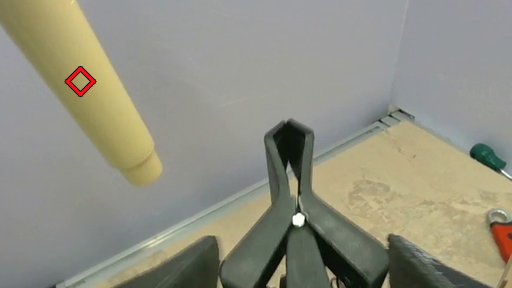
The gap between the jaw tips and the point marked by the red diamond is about 0.140 m.
